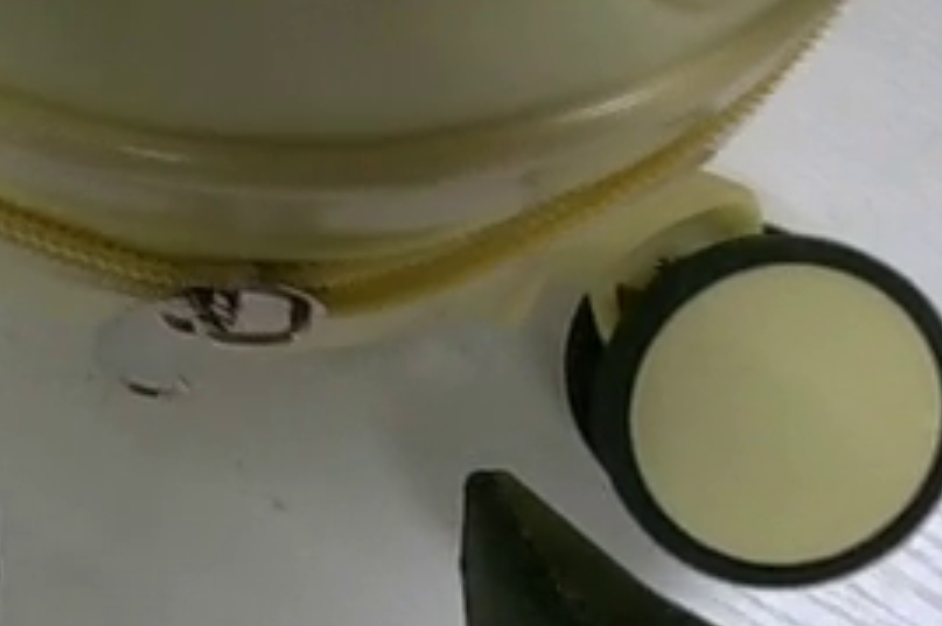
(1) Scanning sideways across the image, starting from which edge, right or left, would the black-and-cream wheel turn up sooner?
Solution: Right
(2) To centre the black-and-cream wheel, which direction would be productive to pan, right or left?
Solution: Right
